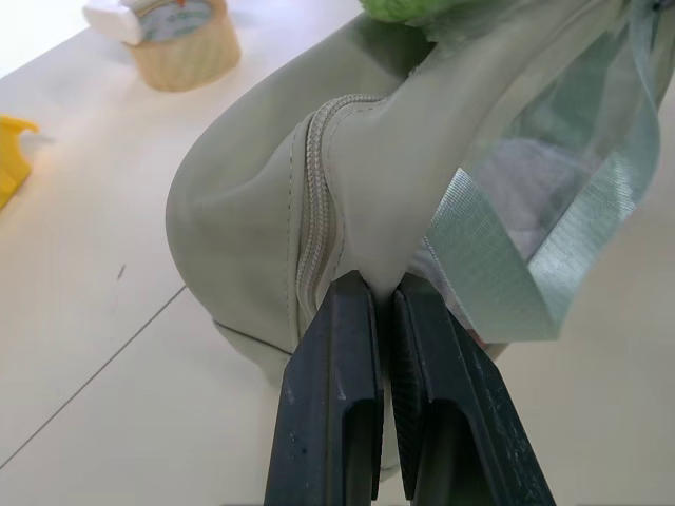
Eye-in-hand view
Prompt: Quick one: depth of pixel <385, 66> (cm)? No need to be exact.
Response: Approx. 13 centimetres.

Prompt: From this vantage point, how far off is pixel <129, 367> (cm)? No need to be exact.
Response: Approx. 24 centimetres.

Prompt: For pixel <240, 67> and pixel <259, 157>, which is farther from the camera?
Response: Pixel <240, 67>.

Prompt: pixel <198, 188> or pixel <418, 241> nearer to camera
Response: Pixel <418, 241>.

